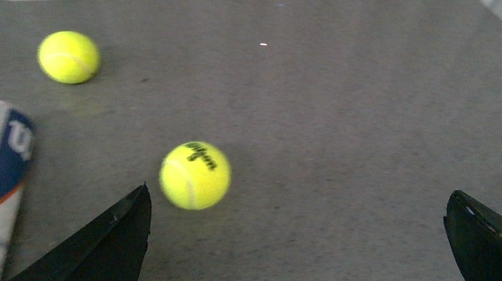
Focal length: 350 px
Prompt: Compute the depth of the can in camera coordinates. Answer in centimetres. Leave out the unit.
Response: 33.7

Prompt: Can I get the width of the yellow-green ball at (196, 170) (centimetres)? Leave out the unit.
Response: 6.6

